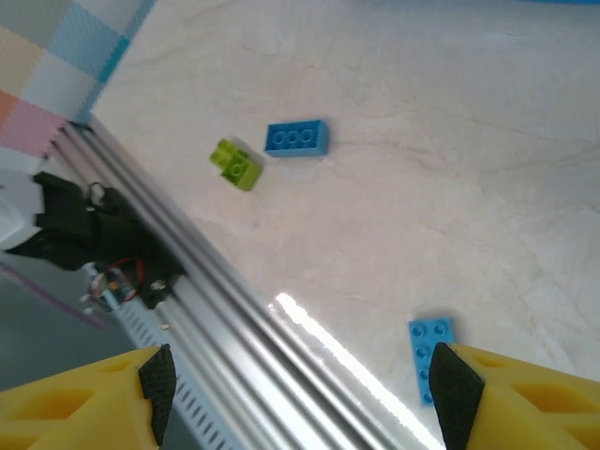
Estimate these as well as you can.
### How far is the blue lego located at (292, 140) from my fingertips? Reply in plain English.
The blue lego located at (292, 140) is 315 mm away.

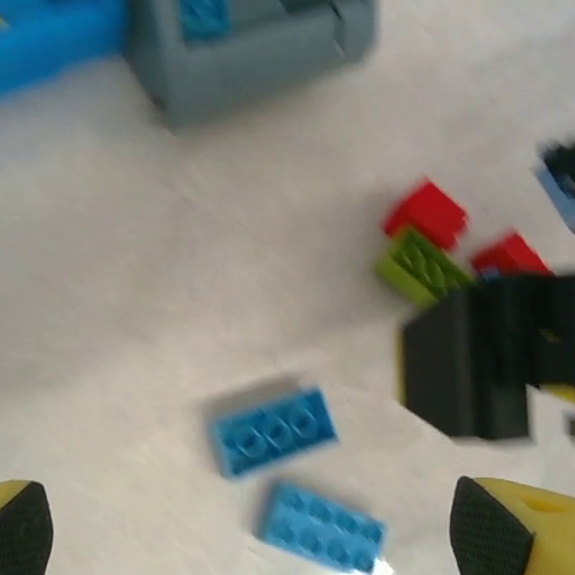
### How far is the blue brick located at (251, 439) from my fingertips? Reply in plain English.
The blue brick located at (251, 439) is 193 mm away.

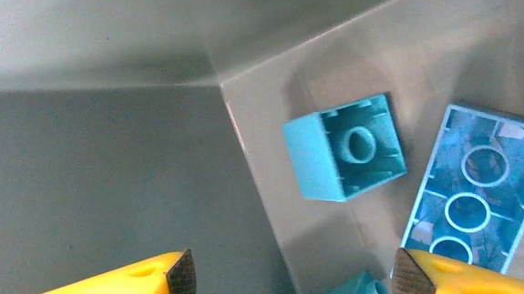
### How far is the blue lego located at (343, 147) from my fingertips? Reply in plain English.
The blue lego located at (343, 147) is 54 mm away.

